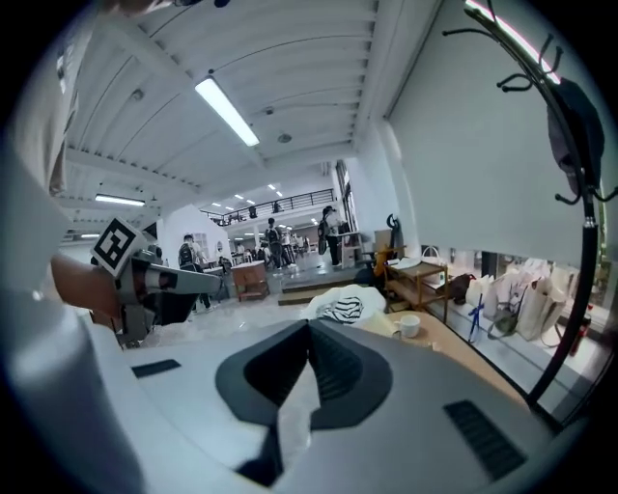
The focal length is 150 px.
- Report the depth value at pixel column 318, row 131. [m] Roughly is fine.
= 2.20
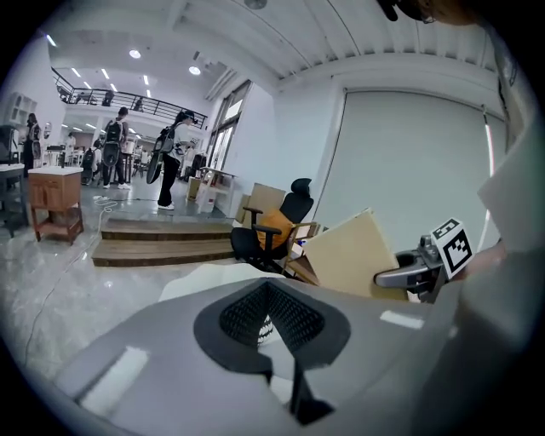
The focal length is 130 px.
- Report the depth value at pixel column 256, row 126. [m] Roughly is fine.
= 2.16
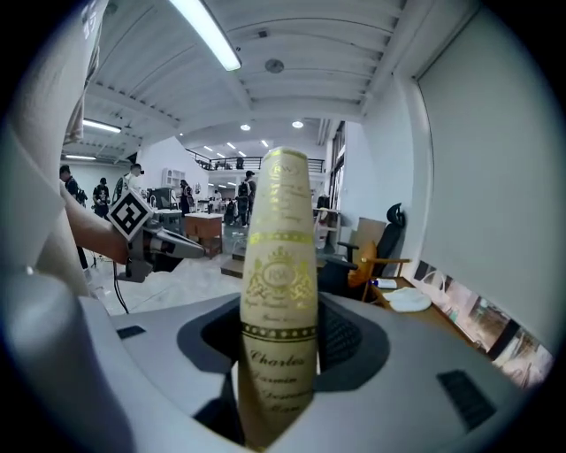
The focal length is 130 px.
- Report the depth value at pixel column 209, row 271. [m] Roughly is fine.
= 1.84
